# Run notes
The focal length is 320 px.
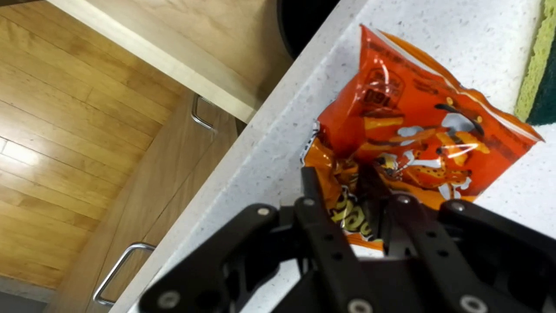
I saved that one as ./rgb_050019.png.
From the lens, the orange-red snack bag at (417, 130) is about 144 millimeters away.
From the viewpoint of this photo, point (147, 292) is 84 millimeters away.
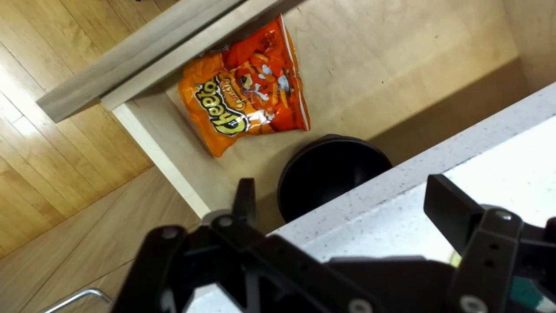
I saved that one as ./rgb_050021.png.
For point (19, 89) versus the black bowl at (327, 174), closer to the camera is the black bowl at (327, 174).
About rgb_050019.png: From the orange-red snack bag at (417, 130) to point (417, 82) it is 22 millimeters.
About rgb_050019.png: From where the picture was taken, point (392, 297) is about 83 millimeters away.
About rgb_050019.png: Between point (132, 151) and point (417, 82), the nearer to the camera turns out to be point (417, 82).
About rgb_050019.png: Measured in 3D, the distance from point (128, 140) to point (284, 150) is 985 millimeters.
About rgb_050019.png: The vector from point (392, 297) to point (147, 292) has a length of 64 millimeters.
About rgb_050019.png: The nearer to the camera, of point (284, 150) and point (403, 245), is point (403, 245).
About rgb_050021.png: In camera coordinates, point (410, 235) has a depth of 231 millimeters.
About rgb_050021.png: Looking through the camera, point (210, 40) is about 232 millimeters away.
